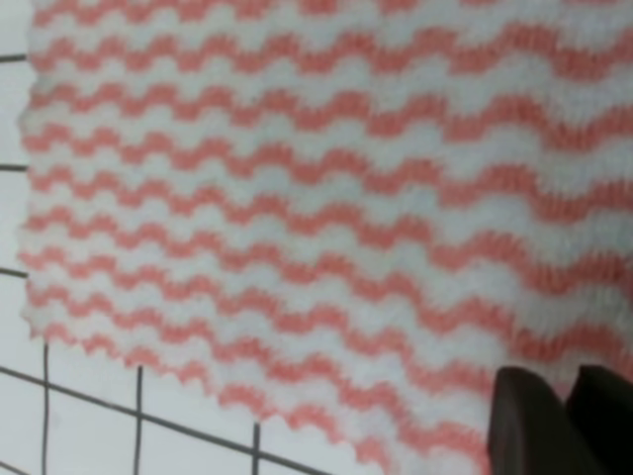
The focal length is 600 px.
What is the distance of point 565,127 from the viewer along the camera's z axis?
128 mm

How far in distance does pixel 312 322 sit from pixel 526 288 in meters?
0.06

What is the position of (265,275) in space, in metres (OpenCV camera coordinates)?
(-0.011, 0.006, 0.168)

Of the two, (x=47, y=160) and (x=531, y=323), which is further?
(x=47, y=160)

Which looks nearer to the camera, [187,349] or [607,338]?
[607,338]

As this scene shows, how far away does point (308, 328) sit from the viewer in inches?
6.40

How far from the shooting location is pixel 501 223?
13.6 cm

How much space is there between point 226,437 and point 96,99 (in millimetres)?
115

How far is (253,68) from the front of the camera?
0.17 metres

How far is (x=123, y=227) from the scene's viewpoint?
0.637 feet

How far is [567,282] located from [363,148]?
57 mm

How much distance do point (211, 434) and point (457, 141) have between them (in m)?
0.11

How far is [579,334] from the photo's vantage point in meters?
0.13

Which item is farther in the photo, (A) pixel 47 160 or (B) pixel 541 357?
(A) pixel 47 160

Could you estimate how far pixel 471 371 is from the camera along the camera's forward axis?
5.55 inches

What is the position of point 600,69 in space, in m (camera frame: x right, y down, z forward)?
(0.060, -0.038, 0.124)

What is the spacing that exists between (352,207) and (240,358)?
2.20 inches

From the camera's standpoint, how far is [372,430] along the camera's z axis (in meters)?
0.16

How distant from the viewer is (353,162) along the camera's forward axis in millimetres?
153

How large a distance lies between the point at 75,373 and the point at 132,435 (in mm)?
32

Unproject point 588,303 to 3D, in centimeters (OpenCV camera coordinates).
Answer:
(6.0, 1.0, 12.8)
